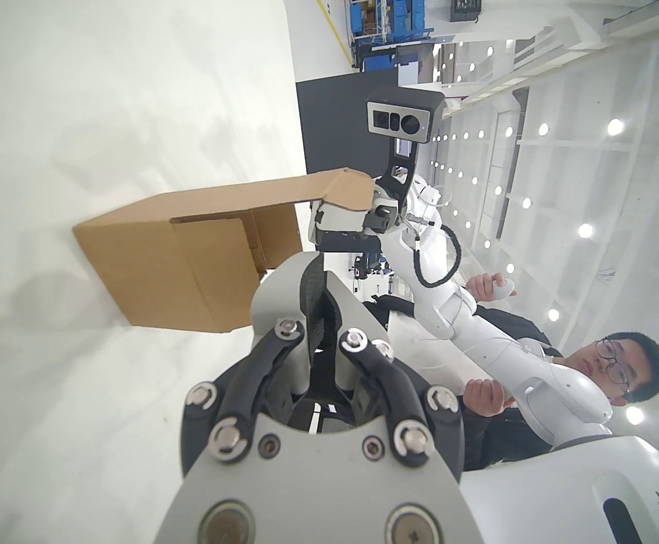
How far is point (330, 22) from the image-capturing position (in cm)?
349.8

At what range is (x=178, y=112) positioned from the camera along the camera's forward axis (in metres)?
0.219

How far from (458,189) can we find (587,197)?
9.435 feet

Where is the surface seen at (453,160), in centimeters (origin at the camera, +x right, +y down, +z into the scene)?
(380.7, -330.3, 694.3)

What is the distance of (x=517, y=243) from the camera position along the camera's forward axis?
235.29 inches

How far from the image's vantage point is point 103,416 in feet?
0.518

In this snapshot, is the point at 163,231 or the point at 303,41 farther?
the point at 303,41

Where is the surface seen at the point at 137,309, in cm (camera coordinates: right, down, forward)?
(-12.9, 2.4, 16.8)

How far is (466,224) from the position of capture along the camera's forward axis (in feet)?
22.018

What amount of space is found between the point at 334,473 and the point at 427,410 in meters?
0.030

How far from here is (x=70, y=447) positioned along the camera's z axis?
0.136m

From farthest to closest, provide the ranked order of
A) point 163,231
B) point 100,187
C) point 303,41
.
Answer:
point 303,41 > point 100,187 > point 163,231

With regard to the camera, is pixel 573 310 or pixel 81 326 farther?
pixel 573 310

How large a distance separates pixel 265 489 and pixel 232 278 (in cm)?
10.8

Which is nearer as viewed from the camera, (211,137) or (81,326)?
(81,326)

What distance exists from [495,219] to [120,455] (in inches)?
306.13

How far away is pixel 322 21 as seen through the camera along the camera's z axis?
3.048m

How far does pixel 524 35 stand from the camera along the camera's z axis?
473.8 cm

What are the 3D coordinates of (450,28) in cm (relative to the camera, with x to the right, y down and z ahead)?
(299.1, -573.2, 522.6)

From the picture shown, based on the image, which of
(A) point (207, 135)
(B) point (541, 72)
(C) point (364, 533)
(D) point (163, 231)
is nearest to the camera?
(C) point (364, 533)

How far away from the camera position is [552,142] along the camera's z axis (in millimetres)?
5014

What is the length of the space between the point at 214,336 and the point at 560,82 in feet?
26.296

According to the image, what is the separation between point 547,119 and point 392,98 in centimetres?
768.4
